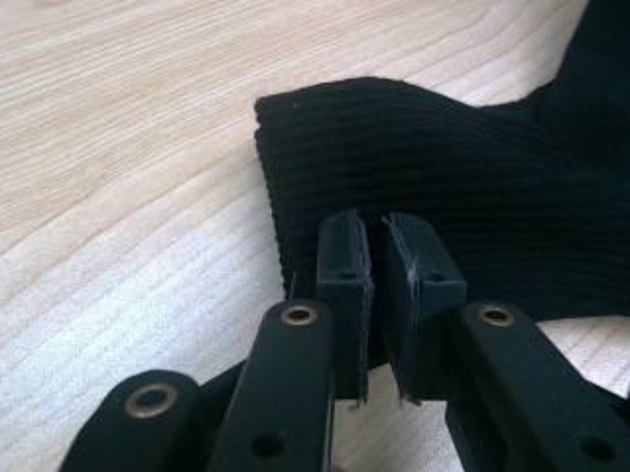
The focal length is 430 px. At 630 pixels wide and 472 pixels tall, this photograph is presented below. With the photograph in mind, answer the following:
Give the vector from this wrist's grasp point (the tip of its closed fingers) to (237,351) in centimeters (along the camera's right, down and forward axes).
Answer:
(-3.5, 2.8, 0.2)

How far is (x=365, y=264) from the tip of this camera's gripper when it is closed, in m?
0.029

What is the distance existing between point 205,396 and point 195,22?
0.151m

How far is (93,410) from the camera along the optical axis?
10.7cm

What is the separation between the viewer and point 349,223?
0.316ft

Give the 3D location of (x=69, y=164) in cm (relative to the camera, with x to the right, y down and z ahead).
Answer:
(-7.8, -2.3, 13.8)

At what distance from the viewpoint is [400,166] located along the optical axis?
0.344 ft

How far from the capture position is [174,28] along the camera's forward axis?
0.542 ft

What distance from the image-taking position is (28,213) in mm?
131

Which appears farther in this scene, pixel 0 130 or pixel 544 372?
pixel 0 130

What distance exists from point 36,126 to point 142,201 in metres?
0.049

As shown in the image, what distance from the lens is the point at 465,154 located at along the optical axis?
0.105 meters

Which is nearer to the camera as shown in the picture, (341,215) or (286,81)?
(341,215)

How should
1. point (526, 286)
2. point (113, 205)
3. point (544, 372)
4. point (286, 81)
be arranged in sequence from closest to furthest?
point (544, 372) → point (526, 286) → point (113, 205) → point (286, 81)

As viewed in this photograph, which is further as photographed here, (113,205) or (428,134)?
(113,205)

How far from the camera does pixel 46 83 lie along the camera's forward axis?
15.3cm

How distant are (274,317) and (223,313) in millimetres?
50

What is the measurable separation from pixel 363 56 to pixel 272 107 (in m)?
0.066

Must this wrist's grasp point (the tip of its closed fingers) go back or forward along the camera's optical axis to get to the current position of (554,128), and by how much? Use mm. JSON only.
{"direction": "forward", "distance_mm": 22}

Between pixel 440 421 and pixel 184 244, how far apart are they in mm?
85

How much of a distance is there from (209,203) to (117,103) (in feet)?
0.175

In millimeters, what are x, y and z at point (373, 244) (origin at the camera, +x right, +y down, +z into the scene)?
(14, 2, 102)

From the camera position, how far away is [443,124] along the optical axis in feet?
0.358

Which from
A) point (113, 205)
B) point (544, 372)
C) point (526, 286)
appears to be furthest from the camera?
point (113, 205)

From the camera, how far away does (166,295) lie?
0.120 m

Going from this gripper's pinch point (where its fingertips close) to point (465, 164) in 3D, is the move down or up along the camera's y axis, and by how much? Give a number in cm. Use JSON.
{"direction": "up", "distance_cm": 2.0}

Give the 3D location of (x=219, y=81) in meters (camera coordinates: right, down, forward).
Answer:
(-0.034, -0.055, 0.153)
